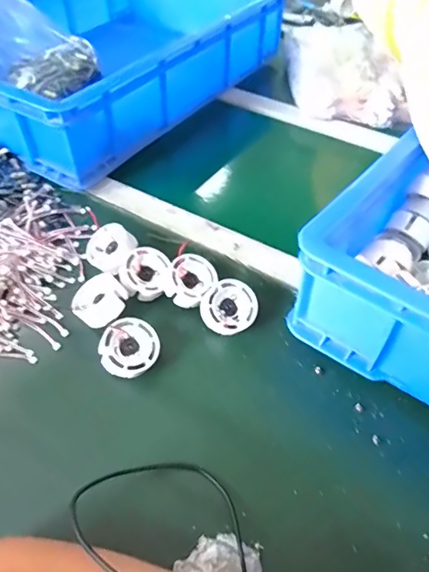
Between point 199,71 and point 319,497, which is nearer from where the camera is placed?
point 319,497

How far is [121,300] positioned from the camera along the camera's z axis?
466mm

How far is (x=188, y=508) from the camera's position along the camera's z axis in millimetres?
366

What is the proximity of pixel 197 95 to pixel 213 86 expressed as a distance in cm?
4.2

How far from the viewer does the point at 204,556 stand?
0.341 meters

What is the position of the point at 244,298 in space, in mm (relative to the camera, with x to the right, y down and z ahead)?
(32, 14, 466)

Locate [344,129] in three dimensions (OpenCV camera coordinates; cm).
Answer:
(22.5, -26.7, 77.1)

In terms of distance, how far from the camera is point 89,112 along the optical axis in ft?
1.857

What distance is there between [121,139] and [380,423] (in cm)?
49.7

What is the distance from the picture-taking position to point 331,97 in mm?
747

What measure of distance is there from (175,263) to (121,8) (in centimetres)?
82.1

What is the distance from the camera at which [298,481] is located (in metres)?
0.395

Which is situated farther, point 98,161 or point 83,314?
point 98,161

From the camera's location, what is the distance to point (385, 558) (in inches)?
13.35

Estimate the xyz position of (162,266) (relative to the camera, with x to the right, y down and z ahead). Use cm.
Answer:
(-5.7, -2.1, 50.4)

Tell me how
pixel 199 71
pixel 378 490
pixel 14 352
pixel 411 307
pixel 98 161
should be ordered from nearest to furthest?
pixel 411 307, pixel 378 490, pixel 14 352, pixel 98 161, pixel 199 71

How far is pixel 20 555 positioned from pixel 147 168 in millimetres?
533

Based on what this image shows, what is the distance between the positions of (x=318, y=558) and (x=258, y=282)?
0.913ft

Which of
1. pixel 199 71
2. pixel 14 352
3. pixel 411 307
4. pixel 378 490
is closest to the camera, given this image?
pixel 411 307

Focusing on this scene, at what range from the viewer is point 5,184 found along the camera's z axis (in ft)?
1.991

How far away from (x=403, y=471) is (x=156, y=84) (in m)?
0.580

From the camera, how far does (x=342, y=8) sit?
3.559 ft
